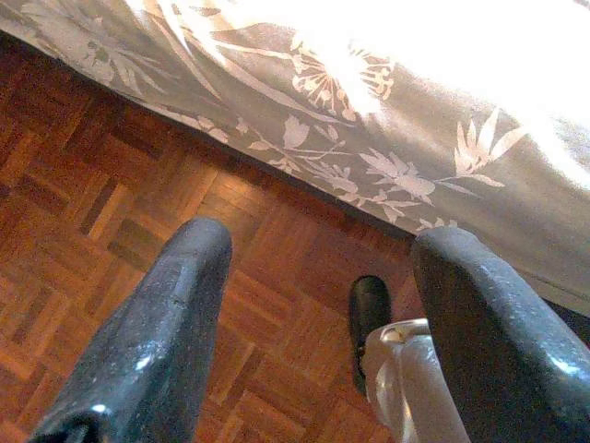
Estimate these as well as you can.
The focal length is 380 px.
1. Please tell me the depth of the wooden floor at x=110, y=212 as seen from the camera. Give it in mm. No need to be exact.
742
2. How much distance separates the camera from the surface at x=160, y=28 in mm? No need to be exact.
337
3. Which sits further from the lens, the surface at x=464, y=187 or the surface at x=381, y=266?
surface at x=381, y=266
